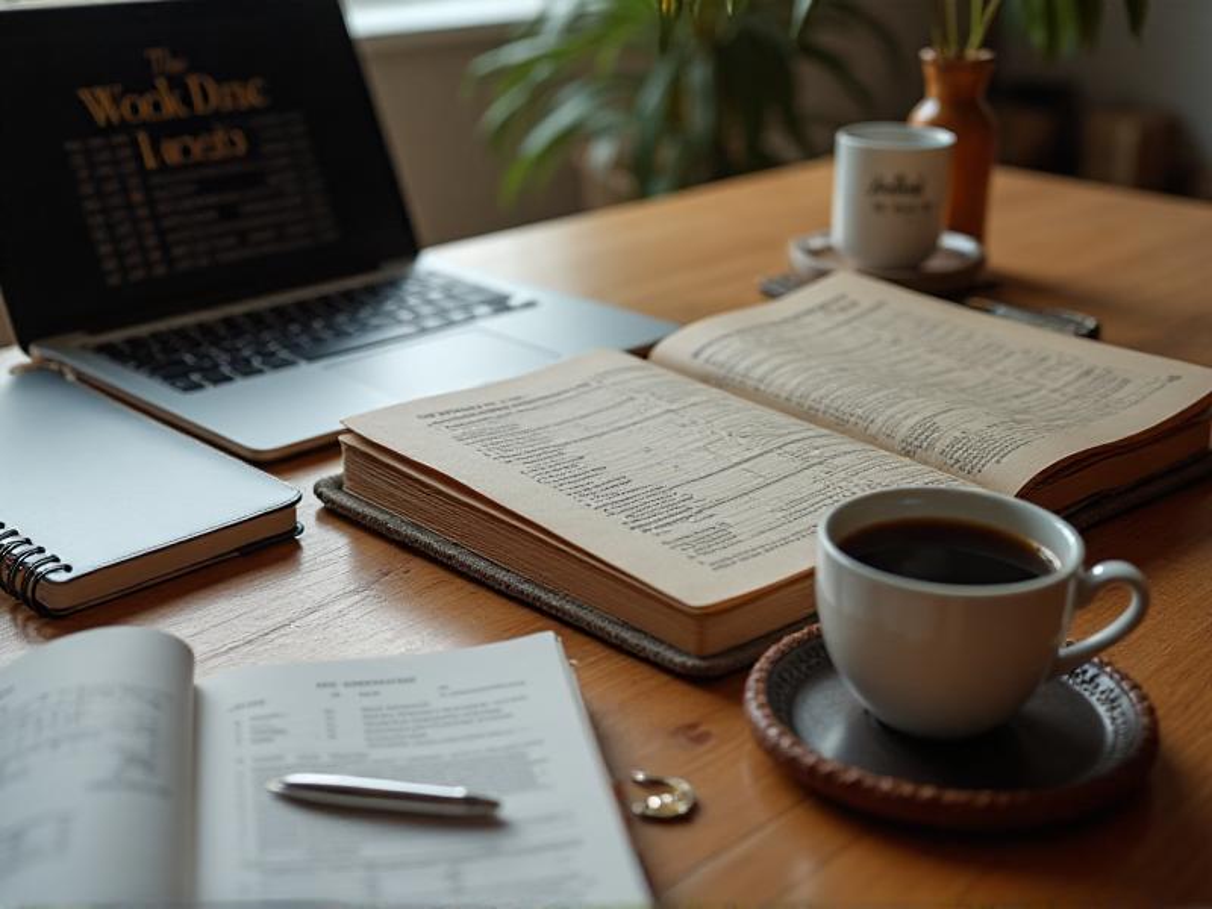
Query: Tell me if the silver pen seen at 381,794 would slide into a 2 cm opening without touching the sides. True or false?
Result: true
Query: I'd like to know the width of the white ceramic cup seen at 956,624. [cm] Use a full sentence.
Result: To fit around the white ceramic cup seen at 956,624, the fingers should spread 11.8 cm.
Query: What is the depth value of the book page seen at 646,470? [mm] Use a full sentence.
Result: From where the picture was taken, the book page seen at 646,470 is about 994 mm away.
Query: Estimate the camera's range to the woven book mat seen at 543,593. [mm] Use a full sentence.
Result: In this image, the depth of the woven book mat seen at 543,593 is roughly 935 mm.
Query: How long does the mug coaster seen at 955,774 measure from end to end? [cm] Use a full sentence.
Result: Along its longest axis, the mug coaster seen at 955,774 measures 14.9 cm.
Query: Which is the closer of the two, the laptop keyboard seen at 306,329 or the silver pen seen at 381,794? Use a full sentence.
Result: For the laptop keyboard seen at 306,329 versus the silver pen seen at 381,794, closer to the camera is the silver pen.
